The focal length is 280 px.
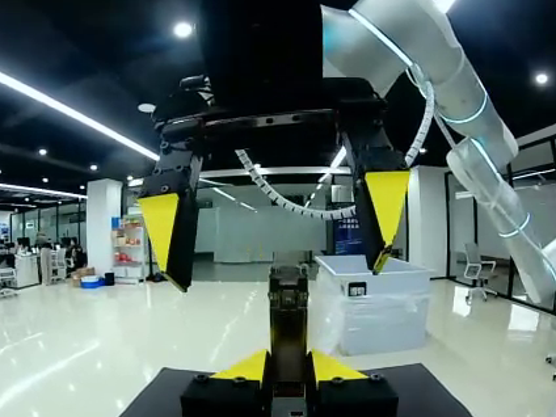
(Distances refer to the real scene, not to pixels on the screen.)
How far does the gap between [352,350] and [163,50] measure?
130.51 inches

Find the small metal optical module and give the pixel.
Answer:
[287,310]

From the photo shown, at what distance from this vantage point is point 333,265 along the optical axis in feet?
9.801

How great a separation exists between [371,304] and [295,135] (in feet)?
7.436

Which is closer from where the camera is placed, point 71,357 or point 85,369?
point 85,369

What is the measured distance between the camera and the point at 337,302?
2.287 meters

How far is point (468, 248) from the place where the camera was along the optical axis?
376.0 centimetres

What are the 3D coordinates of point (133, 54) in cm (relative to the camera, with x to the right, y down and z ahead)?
(-146.2, -160.7, 219.7)

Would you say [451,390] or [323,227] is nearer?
[451,390]

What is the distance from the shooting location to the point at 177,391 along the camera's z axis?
0.491 metres

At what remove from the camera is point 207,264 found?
18.565ft

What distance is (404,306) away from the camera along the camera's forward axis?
6.880 feet

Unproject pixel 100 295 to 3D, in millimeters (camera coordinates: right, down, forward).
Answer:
(-3331, 1466, 4161)

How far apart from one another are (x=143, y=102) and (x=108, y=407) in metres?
3.295

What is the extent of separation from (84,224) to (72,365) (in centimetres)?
499.2

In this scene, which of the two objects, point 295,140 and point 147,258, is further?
point 147,258

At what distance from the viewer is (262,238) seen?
19.104 ft

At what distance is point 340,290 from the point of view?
2.255m
